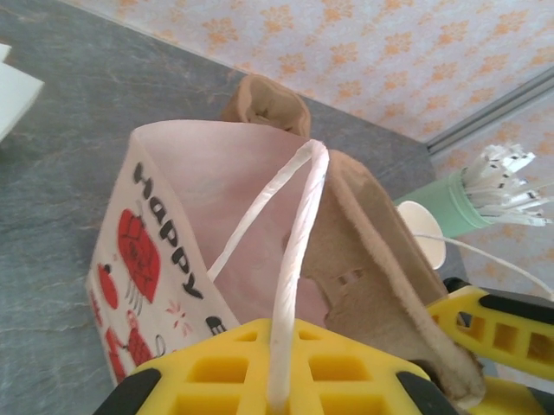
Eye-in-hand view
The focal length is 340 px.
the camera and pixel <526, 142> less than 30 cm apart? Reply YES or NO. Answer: NO
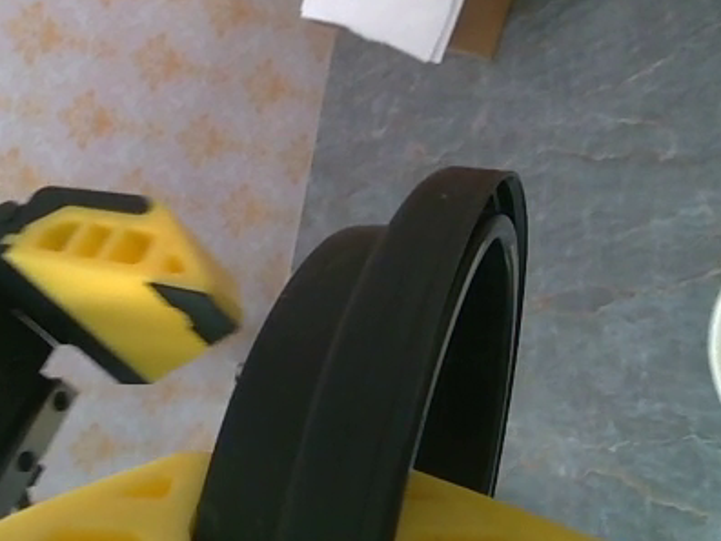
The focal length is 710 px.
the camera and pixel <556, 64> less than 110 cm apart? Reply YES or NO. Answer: YES
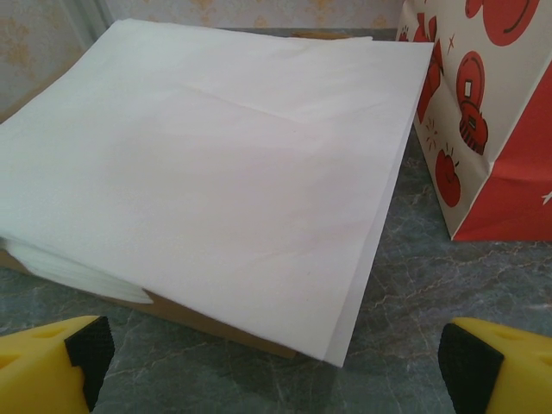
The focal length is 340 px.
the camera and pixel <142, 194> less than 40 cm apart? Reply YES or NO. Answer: YES
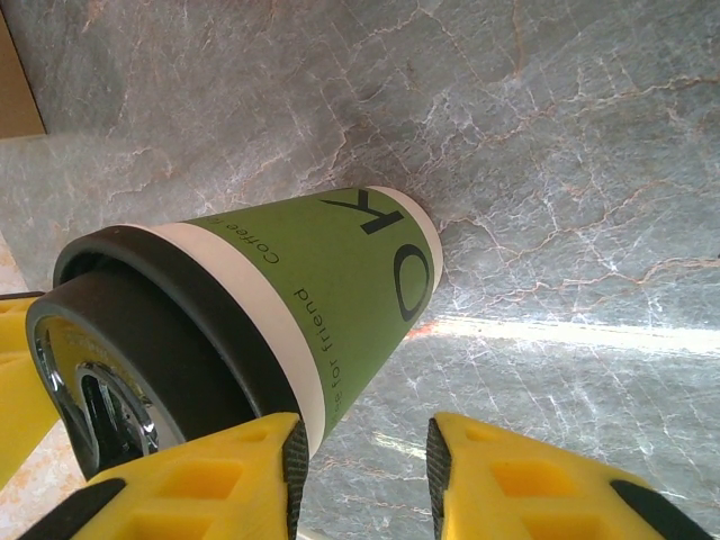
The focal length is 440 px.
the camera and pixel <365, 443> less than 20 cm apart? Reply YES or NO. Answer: NO
